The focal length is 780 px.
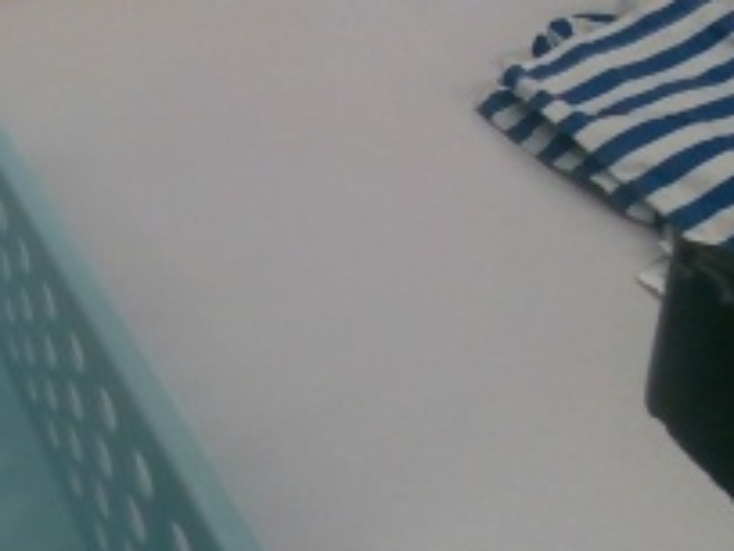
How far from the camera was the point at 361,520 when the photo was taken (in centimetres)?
21.4

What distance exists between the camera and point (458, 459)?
0.766ft

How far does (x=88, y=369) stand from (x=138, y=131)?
7.30 inches

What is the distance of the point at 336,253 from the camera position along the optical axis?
0.281 m

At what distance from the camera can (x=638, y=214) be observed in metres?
0.322

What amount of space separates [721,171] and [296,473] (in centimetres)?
20.1

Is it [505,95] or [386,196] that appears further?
[505,95]

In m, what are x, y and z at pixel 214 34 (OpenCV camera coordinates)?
(-0.075, -0.118, 0.370)

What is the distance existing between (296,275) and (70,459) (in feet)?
0.366

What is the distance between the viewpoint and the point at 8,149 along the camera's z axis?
164mm

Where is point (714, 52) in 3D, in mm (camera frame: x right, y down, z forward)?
(152, -101, 380)

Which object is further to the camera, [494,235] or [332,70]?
[332,70]

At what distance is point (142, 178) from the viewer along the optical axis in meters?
0.290

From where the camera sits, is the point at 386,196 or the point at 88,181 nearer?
the point at 88,181

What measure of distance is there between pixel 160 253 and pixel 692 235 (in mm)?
192

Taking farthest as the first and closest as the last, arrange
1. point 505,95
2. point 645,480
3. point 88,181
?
point 505,95 → point 88,181 → point 645,480

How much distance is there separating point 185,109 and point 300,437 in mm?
163

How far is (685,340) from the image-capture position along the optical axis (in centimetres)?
9.1

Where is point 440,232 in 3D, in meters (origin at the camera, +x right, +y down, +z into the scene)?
(0.026, -0.016, 0.299)

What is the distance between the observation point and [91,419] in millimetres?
153

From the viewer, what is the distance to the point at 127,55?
34.5cm

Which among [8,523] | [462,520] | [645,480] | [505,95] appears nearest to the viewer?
[8,523]

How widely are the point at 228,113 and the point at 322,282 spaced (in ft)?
0.331
